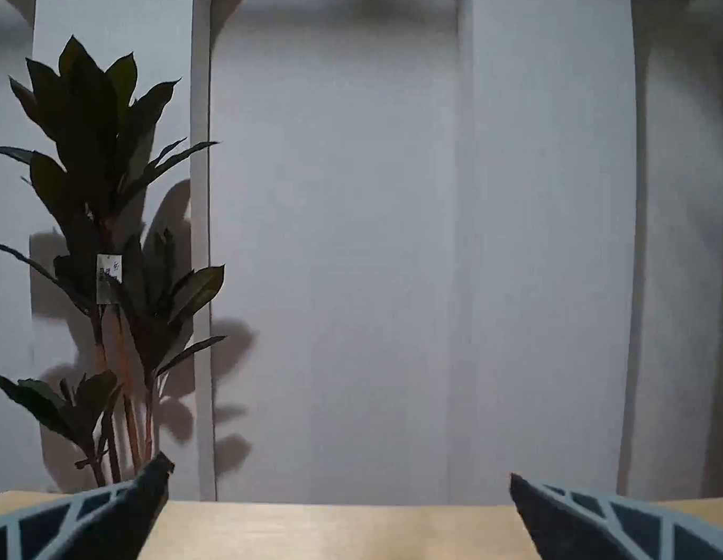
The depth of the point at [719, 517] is 45.6cm.
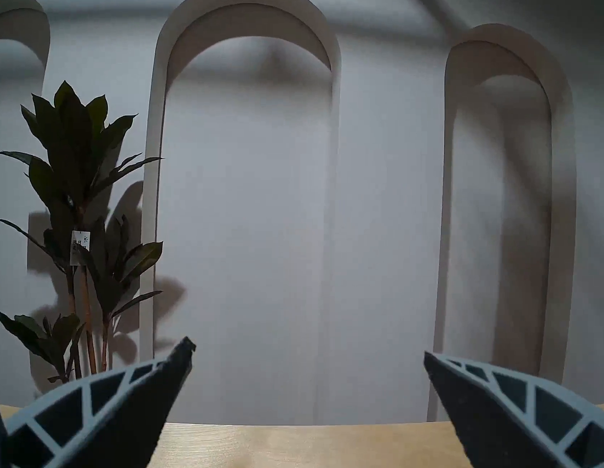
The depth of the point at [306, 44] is 170.5cm.
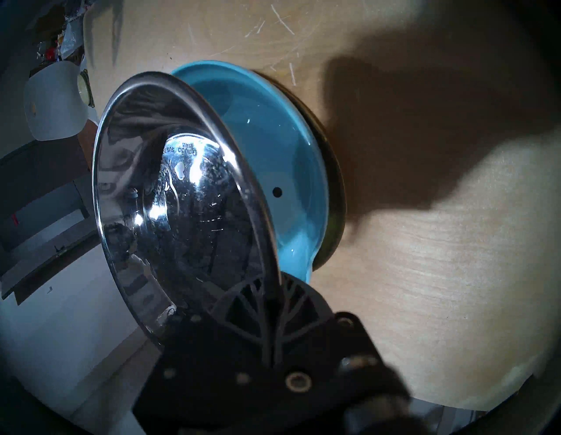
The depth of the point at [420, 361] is 23.1cm.
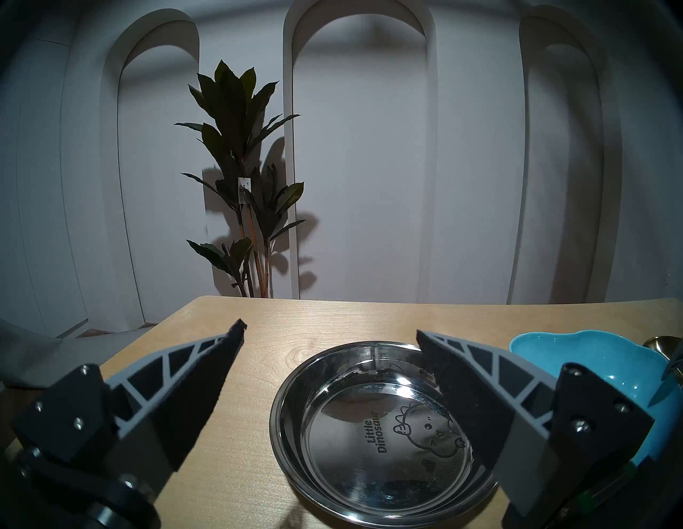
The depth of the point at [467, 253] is 141.4cm.
